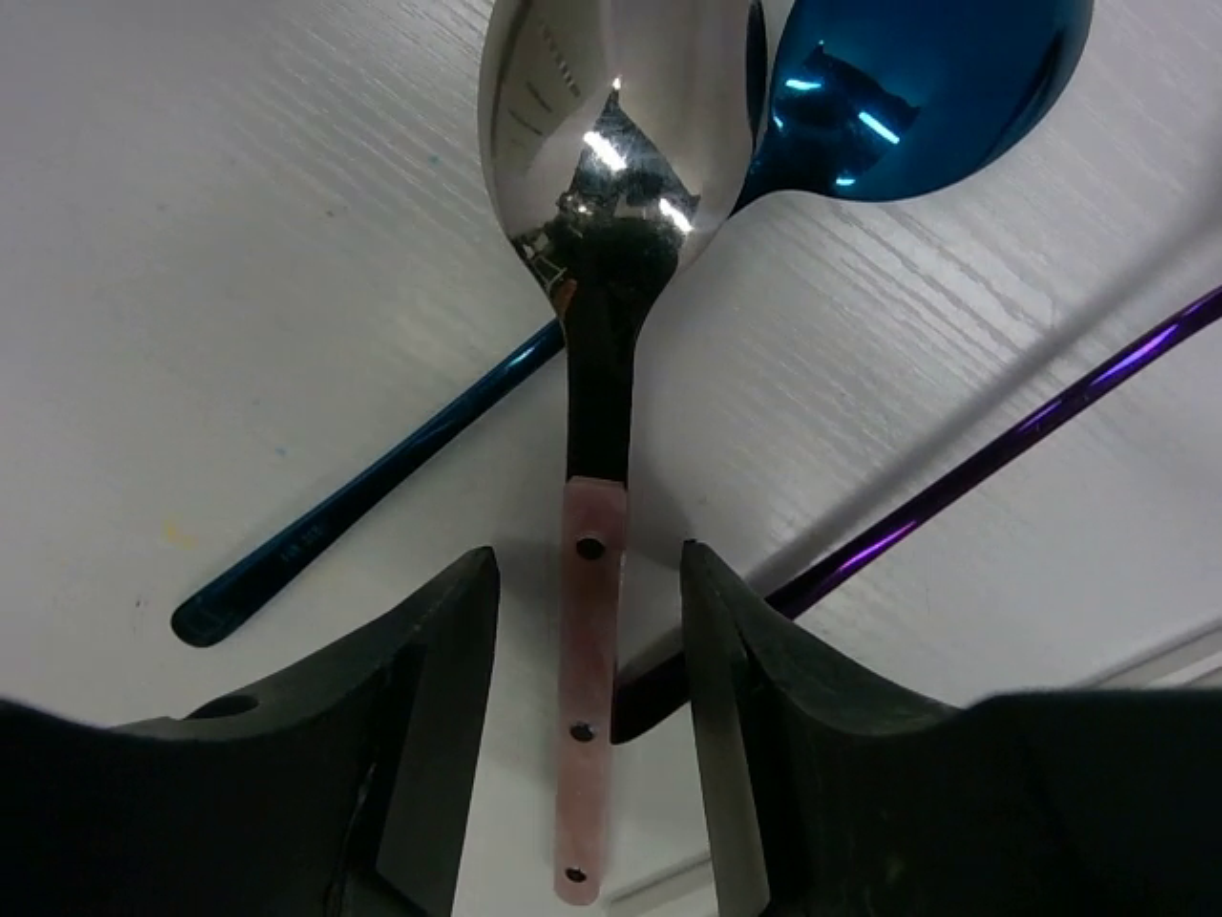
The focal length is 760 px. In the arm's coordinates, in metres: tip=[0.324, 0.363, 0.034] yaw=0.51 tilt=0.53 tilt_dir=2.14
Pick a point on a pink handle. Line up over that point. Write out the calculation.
Pink handle: pixel (589, 629)
Where the gripper would land: (588, 561)
Gap right in the image ~ 0.000 m
Gap up in the image ~ -0.012 m
Image right, in the arm's axes = (cos(yaw), sin(yaw)) = (cos(0.51), sin(0.51)) = (0.873, 0.488)
Image up, in the arm's axes = (-sin(yaw), cos(yaw)) = (-0.488, 0.873)
Move = gap right * image right + gap up * image up = 0.000 * (0.873, 0.488) + (-0.012) * (-0.488, 0.873) = (0.006, -0.010) m
New position = tip + move = (0.324, 0.363) + (0.006, -0.010) = (0.330, 0.353) m
Length of the move = sqrt(0.006**2 + (-0.010)**2) = 0.012 m
Lined up to begin with (within 0.02 m)? 0.012 < 0.02, so yes
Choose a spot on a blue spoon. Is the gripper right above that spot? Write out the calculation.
Blue spoon: pixel (898, 86)
Where the gripper would land: (588, 561)
Gap right in the image ~ 0.049 m
Gap up in the image ~ 0.082 m
Image right, in the arm's axes = (cos(yaw), sin(yaw)) = (cos(0.51), sin(0.51)) = (0.873, 0.488)
Image up, in the arm's axes = (-sin(yaw), cos(yaw)) = (-0.488, 0.873)
Move = gap right * image right + gap up * image up = 0.049 * (0.873, 0.488) + 0.082 * (-0.488, 0.873) = (0.003, 0.095) m
New position = tip + move = (0.324, 0.363) + (0.003, 0.095) = (0.327, 0.458) m
Length of the move = sqrt(0.003**2 + 0.095**2) = 0.095 m
Lined up (within 0.02 m)? 0.095 >= 0.02, so no
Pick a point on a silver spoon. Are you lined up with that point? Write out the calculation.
Silver spoon: pixel (608, 153)
Where the gripper would land: (588, 561)
Gap right in the image ~ 0.007 m
Gap up in the image ~ 0.073 m
Image right, in the arm's axes = (cos(yaw), sin(yaw)) = (cos(0.51), sin(0.51)) = (0.873, 0.488)
Image up, in the arm's axes = (-sin(yaw), cos(yaw)) = (-0.488, 0.873)
Move = gap right * image right + gap up * image up = 0.007 * (0.873, 0.488) + 0.073 * (-0.488, 0.873) = (-0.030, 0.067) m
New position = tip + move = (0.324, 0.363) + (-0.030, 0.067) = (0.294, 0.430) m
Length of the move = sqrt((-0.030)**2 + 0.067**2) = 0.073 m
Lined up (within 0.02 m)? 0.073 >= 0.02, so no
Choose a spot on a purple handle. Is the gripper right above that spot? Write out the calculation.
Purple handle: pixel (993, 451)
Where the gripper would land: (588, 561)
Gap right in the image ~ 0.076 m
Gap up in the image ~ 0.022 m
Image right, in the arm's axes = (cos(yaw), sin(yaw)) = (cos(0.51), sin(0.51)) = (0.873, 0.488)
Image up, in the arm's axes = (-sin(yaw), cos(yaw)) = (-0.488, 0.873)
Move = gap right * image right + gap up * image up = 0.076 * (0.873, 0.488) + 0.022 * (-0.488, 0.873) = (0.056, 0.056) m
New position = tip + move = (0.324, 0.363) + (0.056, 0.056) = (0.380, 0.419) m
Length of the move = sqrt(0.056**2 + 0.056**2) = 0.079 m
Lined up (within 0.02 m)? 0.079 >= 0.02, so no
